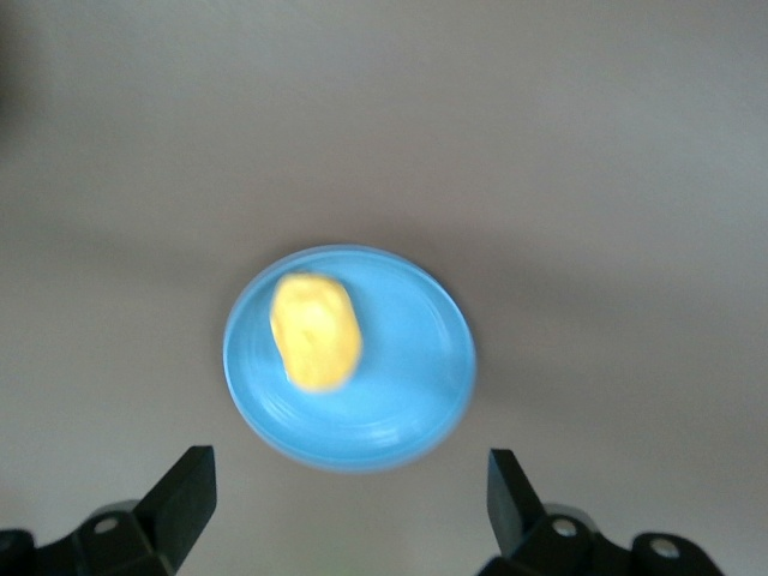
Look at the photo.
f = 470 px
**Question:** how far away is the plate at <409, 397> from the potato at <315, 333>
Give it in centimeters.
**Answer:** 11.8 centimeters

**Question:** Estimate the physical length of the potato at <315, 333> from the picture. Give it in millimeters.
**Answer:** 85 millimeters

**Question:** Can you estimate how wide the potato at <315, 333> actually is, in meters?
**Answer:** 0.059 meters

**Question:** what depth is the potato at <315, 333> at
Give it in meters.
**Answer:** 0.318 meters

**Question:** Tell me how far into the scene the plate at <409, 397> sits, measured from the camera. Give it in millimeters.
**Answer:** 391 millimeters

